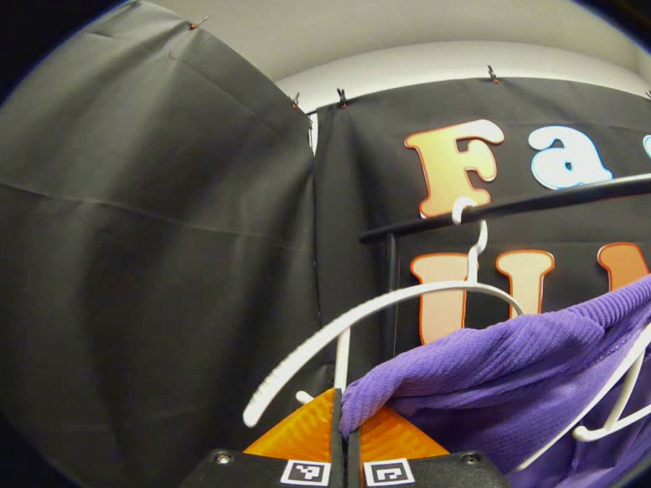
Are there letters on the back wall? Yes, large colourful ones.
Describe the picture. A gripper with orange fingers holds purple ribbed fabric near white hangers and a black rail, with black sheeting and large colourful letters behind.
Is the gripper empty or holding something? It is holding part of the purple fabric.
which of the spot at pixel (174, 398) and the black rail located at (550, 201) does the camera see from farther away The spot at pixel (174, 398).
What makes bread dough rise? Gas from yeast.
Depth estimate for the spot at pixel (244, 425), please. ~424 millimeters.
Distance of the purple ribbed garment located at (508, 362) from the lens? ~89 millimeters.
